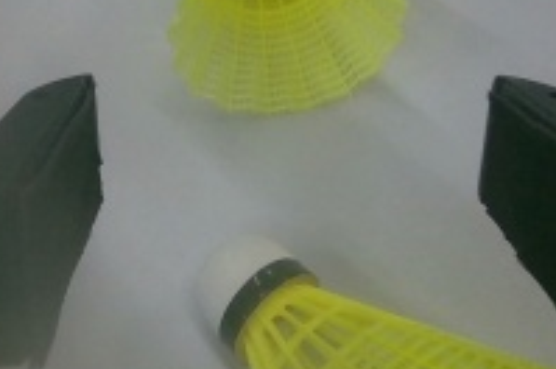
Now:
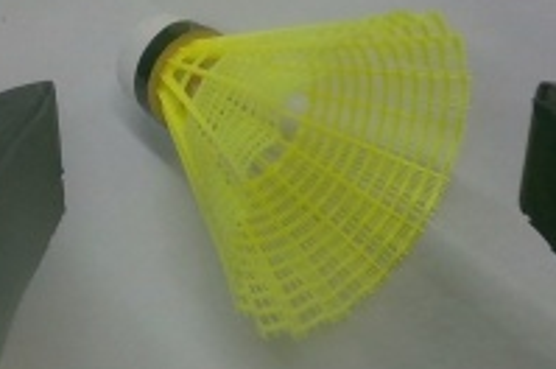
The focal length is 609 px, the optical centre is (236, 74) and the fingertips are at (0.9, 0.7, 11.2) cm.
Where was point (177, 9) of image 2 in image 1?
[259, 205]
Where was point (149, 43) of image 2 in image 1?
[241, 288]
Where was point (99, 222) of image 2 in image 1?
out of view
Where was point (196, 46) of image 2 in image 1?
[302, 292]
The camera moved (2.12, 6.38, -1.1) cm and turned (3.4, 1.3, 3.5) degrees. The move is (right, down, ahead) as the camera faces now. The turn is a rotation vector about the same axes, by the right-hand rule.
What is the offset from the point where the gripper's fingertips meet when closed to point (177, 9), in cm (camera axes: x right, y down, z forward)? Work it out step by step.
In image 1: (259, 205)
Lens distortion: small
Without the rotation = (259, 205) rotated by (-3.4, -1.3, -3.5) degrees = (255, 242)
Shift in y = 242 - 9 = 233 px
Pixels from centre = 242 - 74 = 168 px
Depth = (focal length × move down - pixels from centre × move ahead) / shift = (609 × 6.38 - 168 × (-1.1)) / 233 = (3885.42 - (-184.8)) / 233 = 4070.22 / 233 = 17.5 cm
Right of the camera = (x - centre x) × depth / focal length = (177 - 236) × 17.5 / 609 = -1.7 cm
Down from the camera = (y - centre y) × depth / focal length = (9 - 74) × 17.5 / 609 = -1.9 cm
From the fingertips = (right, down, depth) - fingertips = (-1.7, -1.9, 17.5) - (0.9, 0.7, 11.2) = (-2.6, -2.6, 6.3) cm
Between the fingers? no
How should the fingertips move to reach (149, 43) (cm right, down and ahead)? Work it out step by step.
In image 1: (241, 288)
Lens distortion: small
Without the rotation = (241, 288) rotated by (-3.4, -1.3, -3.5) degrees = (242, 329)
Shift in y = 329 - 43 = 286 px
Pixels from centre = 329 - 74 = 255 px
Depth = (focal length × move down - pixels from centre × move ahead) / shift = (609 × 6.38 - 255 × (-1.1)) / 286 = (3885.42 - (-280.5)) / 286 = 4165.92 / 286 = 14.6 cm
Right of the camera = (x - centre x) × depth / focal length = (149 - 236) × 14.6 / 609 = -2.1 cm
Down from the camera = (y - centre y) × depth / focal length = (43 - 74) × 14.6 / 609 = -0.7 cm
From the fingertips = (right, down, depth) - fingertips = (-2.1, -0.7, 14.6) - (0.9, 0.7, 11.2) = (-3.0, -1.4, 3.4) cm
Between the fingers? no
